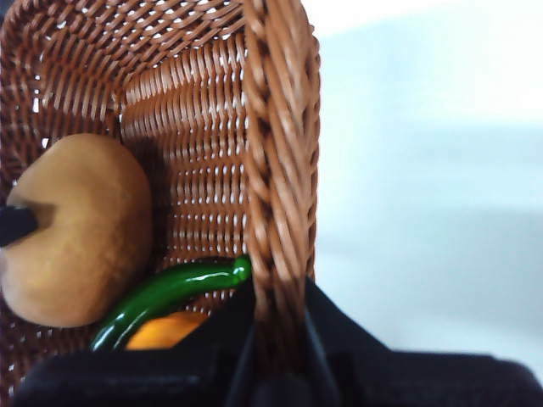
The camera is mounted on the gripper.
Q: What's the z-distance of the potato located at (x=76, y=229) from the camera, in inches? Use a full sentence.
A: From where the picture was taken, the potato located at (x=76, y=229) is about 6.9 in away.
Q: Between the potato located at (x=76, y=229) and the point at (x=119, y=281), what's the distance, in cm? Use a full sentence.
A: Going straight from the potato located at (x=76, y=229) to the point at (x=119, y=281) covers 3.4 cm.
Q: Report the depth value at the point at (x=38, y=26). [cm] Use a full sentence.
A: The range from the camera to the point at (x=38, y=26) is 20.9 cm.
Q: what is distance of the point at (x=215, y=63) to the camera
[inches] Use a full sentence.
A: The point at (x=215, y=63) lies at roughly 8.0 in from the camera.
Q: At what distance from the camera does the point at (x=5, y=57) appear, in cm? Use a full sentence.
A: The point at (x=5, y=57) sits 21.1 cm from the camera.
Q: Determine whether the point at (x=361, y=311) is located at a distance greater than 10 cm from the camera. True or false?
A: true
